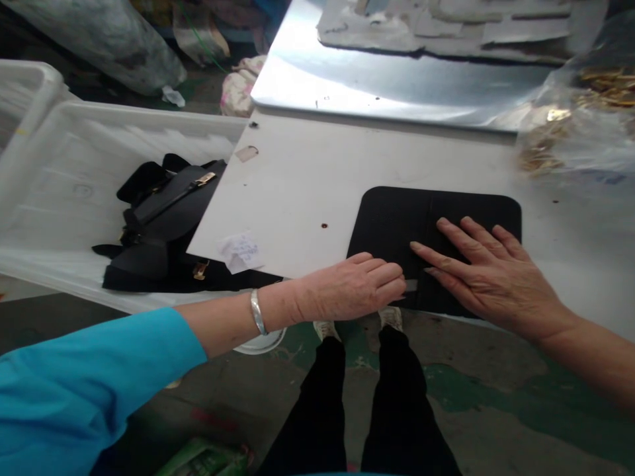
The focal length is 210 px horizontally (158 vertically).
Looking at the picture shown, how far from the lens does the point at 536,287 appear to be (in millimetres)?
201

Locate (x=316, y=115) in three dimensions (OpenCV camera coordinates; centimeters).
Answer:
(-0.1, -24.1, 31.6)

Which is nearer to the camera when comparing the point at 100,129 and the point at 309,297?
the point at 309,297

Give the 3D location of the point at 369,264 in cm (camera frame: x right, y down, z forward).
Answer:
(5.6, 3.8, 22.3)

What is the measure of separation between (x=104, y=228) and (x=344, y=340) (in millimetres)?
1071

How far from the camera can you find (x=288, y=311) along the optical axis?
20.6cm

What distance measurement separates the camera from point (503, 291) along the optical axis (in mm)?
197

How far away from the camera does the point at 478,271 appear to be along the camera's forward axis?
21.0 centimetres

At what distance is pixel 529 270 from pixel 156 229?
569 millimetres

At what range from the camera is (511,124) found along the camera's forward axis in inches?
10.42

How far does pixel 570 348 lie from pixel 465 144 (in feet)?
0.99

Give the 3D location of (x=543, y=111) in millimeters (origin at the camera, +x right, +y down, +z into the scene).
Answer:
(275, -204, 256)

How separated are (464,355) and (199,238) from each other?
3.977ft

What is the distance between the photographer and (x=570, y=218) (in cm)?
24.7

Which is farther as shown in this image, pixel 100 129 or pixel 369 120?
pixel 100 129

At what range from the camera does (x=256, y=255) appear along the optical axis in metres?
0.28

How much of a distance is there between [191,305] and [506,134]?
1.460ft

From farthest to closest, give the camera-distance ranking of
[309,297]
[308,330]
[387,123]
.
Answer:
[308,330]
[387,123]
[309,297]

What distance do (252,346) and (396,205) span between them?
0.34 m

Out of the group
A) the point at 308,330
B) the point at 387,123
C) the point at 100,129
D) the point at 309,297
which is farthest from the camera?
the point at 308,330

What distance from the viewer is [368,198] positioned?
280 millimetres

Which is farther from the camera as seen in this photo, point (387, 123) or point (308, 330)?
point (308, 330)

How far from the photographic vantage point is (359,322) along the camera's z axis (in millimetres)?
1009
